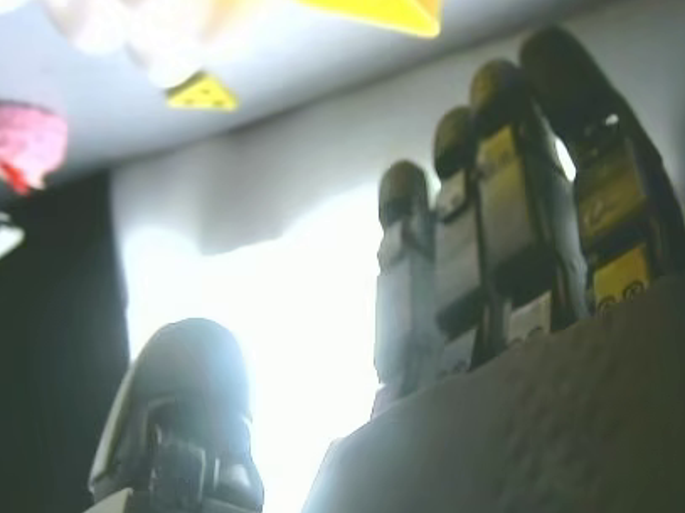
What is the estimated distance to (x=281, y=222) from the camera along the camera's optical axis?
50.7 cm

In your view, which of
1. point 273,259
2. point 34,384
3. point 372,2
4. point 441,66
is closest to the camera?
point 372,2

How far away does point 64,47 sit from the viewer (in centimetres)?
38.0

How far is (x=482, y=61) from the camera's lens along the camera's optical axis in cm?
40.4

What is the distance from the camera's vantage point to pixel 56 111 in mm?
473

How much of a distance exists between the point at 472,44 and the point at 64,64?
0.285m

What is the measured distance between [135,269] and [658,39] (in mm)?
525

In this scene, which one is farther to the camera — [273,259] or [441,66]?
[273,259]

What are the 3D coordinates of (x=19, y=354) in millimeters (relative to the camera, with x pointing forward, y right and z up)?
(719, -387, -119)

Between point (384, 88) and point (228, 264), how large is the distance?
0.730ft

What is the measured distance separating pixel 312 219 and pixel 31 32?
0.231 meters

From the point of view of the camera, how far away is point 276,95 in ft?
1.538

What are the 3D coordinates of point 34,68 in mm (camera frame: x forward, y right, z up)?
(403, -206, 128)

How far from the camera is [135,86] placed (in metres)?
0.440

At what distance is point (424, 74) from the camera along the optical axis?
0.432 metres

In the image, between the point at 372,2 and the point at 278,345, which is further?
the point at 278,345

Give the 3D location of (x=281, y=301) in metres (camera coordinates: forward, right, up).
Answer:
(0.510, -0.054, -0.042)

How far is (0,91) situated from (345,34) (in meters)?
0.254

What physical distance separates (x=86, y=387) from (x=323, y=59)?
0.478 metres

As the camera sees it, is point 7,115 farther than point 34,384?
No

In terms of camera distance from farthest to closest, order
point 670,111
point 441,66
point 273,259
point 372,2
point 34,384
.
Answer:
point 34,384 > point 273,259 > point 441,66 > point 670,111 > point 372,2

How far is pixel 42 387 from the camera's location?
0.705 metres

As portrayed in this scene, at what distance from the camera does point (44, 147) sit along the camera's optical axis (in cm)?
46.3
